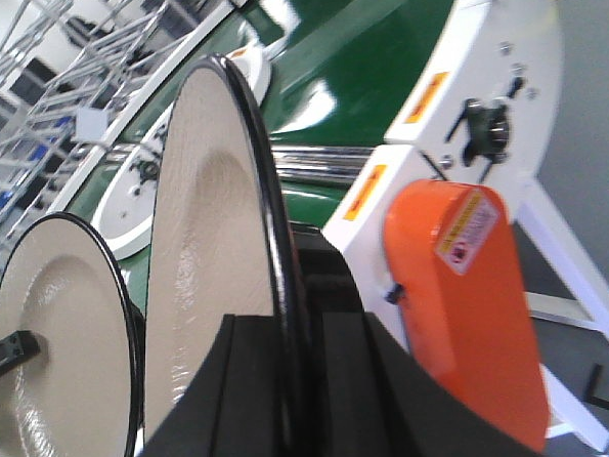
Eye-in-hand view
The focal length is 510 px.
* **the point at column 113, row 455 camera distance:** 0.340 metres.
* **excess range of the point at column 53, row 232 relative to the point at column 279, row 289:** 0.282 metres.
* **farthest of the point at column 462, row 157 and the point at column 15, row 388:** The point at column 462, row 157.
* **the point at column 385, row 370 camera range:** 0.090 metres.
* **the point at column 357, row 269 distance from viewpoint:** 0.561 metres.
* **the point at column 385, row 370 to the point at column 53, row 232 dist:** 0.362 metres.
